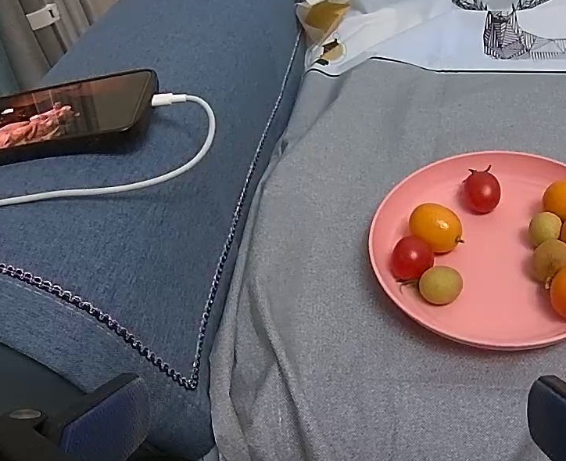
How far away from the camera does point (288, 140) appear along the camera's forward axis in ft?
1.892

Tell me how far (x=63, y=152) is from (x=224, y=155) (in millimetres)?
132

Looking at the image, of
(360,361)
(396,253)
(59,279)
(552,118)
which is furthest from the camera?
(552,118)

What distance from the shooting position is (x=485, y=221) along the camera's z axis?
1.436ft

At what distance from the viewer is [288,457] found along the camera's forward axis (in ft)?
1.100

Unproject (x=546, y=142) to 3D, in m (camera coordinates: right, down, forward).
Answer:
(0.247, -0.084, 0.504)

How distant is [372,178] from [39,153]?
0.282 metres

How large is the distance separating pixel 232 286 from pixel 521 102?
1.159 ft

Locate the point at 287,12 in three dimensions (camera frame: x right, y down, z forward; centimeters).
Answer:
(0.1, -25.2, 64.3)

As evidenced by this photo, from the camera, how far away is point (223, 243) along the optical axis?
17.21 inches

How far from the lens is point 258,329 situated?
1.298 feet

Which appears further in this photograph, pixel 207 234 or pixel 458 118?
pixel 458 118

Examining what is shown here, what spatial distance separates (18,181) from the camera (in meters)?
0.342

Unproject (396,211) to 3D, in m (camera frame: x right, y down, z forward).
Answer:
(0.089, -0.015, 0.453)

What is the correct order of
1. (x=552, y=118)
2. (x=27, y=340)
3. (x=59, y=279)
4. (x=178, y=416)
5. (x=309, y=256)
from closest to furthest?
(x=27, y=340), (x=59, y=279), (x=178, y=416), (x=309, y=256), (x=552, y=118)

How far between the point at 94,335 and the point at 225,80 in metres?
0.260

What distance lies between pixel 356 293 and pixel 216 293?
100 millimetres

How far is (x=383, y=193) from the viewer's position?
0.490 metres

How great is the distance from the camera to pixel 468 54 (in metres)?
0.635

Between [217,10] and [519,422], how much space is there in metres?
0.444

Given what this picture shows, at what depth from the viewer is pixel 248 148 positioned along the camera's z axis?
49.4 centimetres

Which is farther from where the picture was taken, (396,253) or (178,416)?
(396,253)

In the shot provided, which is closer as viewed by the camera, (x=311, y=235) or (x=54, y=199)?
(x=54, y=199)
